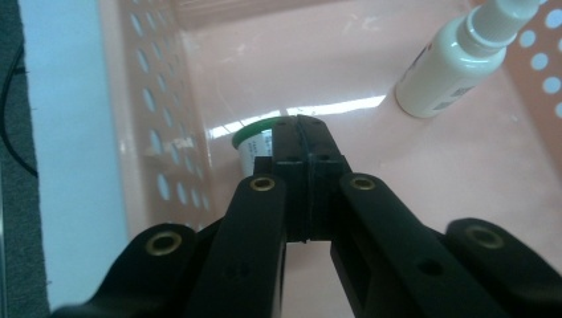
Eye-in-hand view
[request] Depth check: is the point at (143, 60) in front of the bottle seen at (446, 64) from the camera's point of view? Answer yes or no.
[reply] yes
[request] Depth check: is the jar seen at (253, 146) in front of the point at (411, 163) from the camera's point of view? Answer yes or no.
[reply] yes
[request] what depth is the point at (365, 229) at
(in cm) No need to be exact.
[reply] 6 centimeters
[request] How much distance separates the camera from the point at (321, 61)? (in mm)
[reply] 180 millimeters
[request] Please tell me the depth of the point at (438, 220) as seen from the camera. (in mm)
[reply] 159 millimeters
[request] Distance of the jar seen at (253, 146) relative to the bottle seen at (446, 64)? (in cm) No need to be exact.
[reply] 9 centimeters
